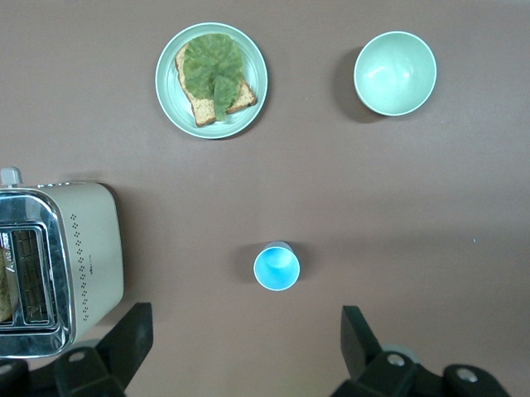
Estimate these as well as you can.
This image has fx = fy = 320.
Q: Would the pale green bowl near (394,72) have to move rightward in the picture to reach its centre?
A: No.
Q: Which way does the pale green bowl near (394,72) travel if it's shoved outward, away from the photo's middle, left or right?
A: Right.
